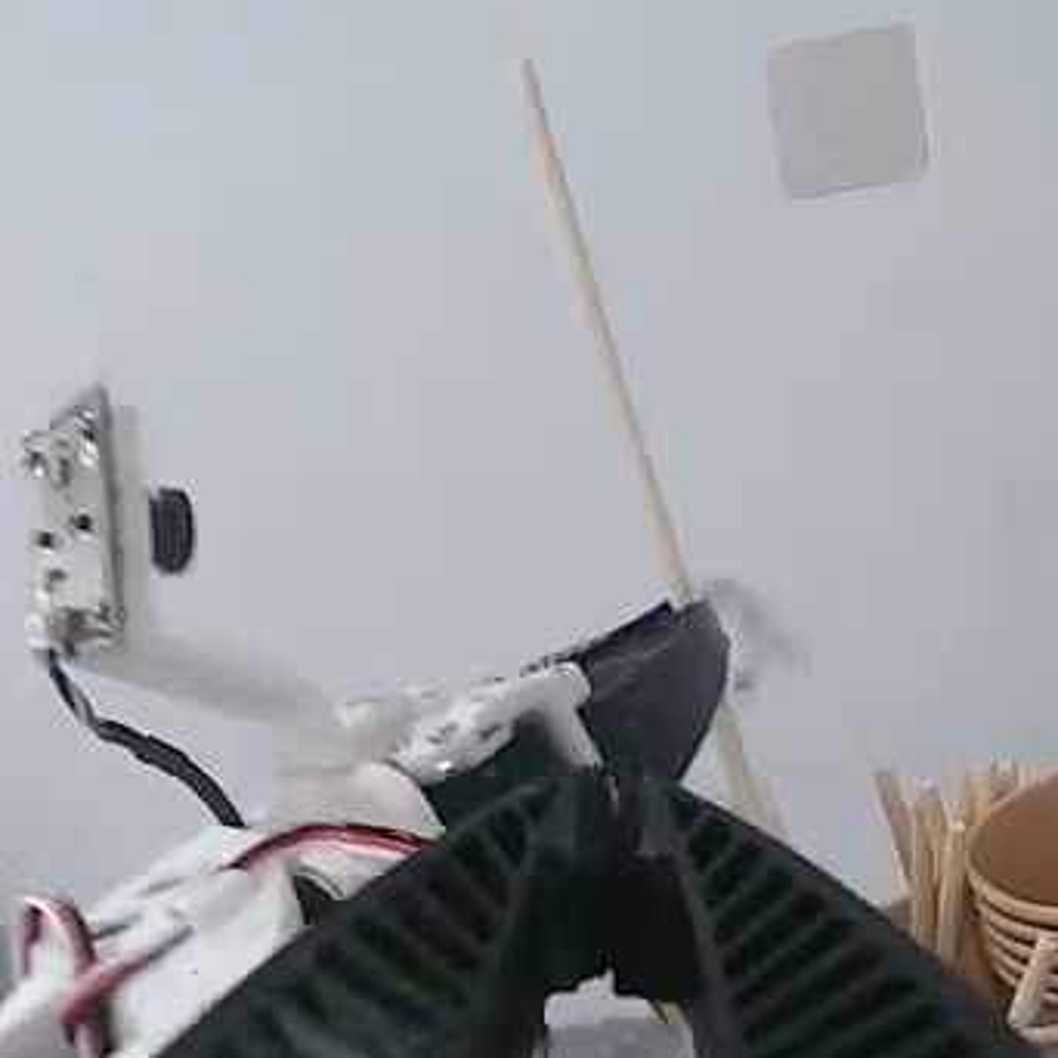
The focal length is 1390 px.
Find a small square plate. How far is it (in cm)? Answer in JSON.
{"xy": [849, 112], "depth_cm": 50.9}
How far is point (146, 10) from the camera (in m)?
0.537
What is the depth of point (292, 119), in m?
0.541
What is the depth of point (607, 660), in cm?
28.5
